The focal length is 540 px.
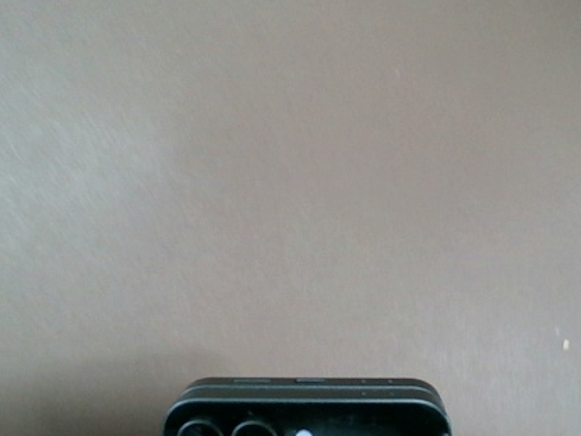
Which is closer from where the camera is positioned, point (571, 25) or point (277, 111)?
point (277, 111)

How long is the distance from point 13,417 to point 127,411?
1.21 inches

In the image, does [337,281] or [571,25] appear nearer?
[337,281]

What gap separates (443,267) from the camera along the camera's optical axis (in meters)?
0.216

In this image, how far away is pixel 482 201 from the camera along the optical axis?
0.227 metres

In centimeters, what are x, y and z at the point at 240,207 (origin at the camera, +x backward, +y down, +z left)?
(-18.9, -0.3, 1.7)

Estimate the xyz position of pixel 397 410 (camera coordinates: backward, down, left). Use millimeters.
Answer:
(-127, 47, -26)

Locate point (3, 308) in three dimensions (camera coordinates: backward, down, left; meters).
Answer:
(-0.161, 0.026, 0.082)

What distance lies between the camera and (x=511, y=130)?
0.238m

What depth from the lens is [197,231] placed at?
0.602ft

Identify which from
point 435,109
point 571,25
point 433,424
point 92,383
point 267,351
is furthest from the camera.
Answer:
point 571,25

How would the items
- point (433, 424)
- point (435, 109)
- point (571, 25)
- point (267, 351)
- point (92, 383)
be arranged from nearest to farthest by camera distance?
point (433, 424), point (92, 383), point (267, 351), point (435, 109), point (571, 25)

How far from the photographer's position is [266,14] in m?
0.203

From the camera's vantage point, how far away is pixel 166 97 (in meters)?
0.186

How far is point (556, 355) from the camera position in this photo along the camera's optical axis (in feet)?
0.761

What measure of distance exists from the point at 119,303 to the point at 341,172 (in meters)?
0.091

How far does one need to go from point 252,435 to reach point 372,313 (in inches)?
3.32

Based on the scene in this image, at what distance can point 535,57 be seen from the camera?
0.817ft

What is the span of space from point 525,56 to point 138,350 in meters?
0.209

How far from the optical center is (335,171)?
8.05 inches

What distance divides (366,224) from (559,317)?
0.354 ft

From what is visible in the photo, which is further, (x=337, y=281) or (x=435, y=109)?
(x=435, y=109)

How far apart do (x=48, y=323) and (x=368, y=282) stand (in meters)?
0.108
